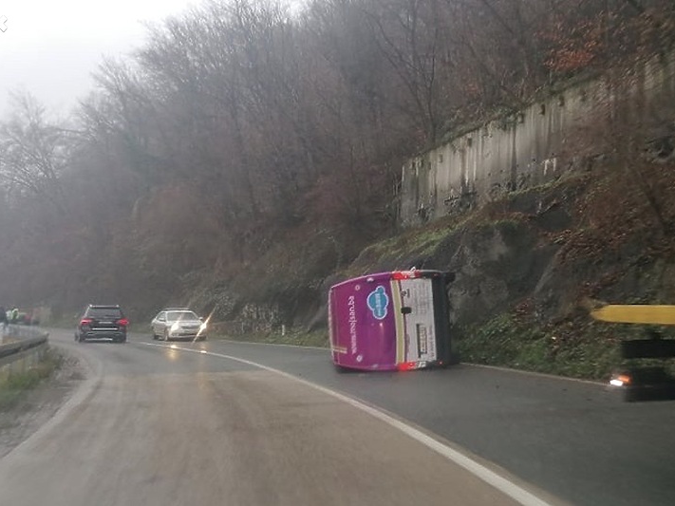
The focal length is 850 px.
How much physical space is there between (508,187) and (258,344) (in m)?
12.4

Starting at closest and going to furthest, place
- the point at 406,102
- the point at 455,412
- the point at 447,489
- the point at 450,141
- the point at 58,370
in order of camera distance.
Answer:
the point at 447,489 < the point at 455,412 < the point at 58,370 < the point at 450,141 < the point at 406,102

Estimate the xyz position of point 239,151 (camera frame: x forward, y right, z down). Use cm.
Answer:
(4839, -557, -578)

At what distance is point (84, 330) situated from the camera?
36620 millimetres

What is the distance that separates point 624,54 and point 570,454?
12.3 m

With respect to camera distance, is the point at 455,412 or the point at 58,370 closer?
the point at 455,412

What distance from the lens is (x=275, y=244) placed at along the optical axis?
4639 centimetres

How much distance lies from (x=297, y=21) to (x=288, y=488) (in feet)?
145

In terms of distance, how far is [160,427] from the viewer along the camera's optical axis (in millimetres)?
10507

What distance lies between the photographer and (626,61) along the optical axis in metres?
17.3

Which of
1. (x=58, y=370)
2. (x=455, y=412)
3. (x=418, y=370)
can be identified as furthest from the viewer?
(x=58, y=370)

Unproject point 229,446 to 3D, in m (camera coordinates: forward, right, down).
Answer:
(9.05, -1.15, 2.06)

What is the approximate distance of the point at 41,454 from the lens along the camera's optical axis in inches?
342

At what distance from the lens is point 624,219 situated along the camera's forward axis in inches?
695

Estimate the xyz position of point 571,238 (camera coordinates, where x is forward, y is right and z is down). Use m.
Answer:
(19.30, 5.29, -0.32)

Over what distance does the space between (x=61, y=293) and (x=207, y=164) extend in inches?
1115

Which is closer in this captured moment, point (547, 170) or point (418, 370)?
point (418, 370)

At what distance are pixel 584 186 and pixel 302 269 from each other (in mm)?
21604

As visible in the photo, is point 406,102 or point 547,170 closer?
point 547,170

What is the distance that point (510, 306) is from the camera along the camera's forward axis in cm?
1955

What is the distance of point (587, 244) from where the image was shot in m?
18.5

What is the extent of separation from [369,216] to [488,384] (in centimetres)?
2474

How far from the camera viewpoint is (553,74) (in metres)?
23.9
